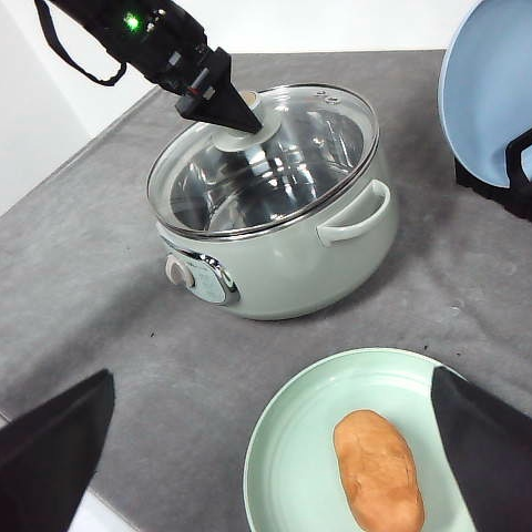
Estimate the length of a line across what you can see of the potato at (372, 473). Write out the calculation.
True size ≈ 5.2 cm
Edges: (340, 481), (415, 465)
Apparent size = √((415 - 340)² + (481 - 465)²) = 77 px
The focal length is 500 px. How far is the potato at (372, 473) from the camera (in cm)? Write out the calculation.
Distance = focal length · true size / apparent size = 500 · 5.2 / 77 = 33.8 cm
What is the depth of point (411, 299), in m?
0.49
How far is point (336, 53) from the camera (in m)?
0.91
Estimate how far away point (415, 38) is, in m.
0.82
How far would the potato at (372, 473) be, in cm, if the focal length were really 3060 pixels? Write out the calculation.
Distance = focal length · true size / apparent size = 3060 · 5.2 / 77 = 206.6 cm
